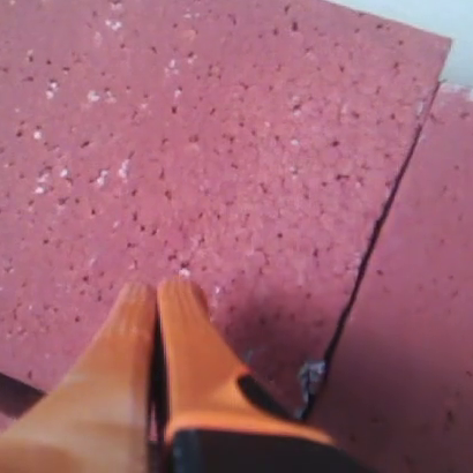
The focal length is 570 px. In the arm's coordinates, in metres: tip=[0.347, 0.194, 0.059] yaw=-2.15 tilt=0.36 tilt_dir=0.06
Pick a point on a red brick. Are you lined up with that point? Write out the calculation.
Red brick: pixel (429, 392)
Going straight down, the gripper lands at: (180, 290)
Error right in the picture ≈ 0.059 m
Error up in the picture ≈ -0.020 m
Picture right, in the arm's axes = (cos(yaw), sin(yaw)) = (cos(-2.15), sin(-2.15)) = (-0.547, -0.837)
Picture up, in the arm's axes = (-sin(yaw), cos(yaw)) = (0.837, -0.547)
Move = error right × picture right + error up × picture up = 0.059 × (-0.547, -0.837) + (-0.020) × (0.837, -0.547) = (-0.049, -0.038) m
Goal = tip + move = (0.347, 0.194) + (-0.049, -0.038) = (0.298, 0.156) m
Distance to move = √((-0.049)² + (-0.038)²) = 0.062 m
Lined up (within 0.02 m)? 0.062 ≥ 0.02, so no
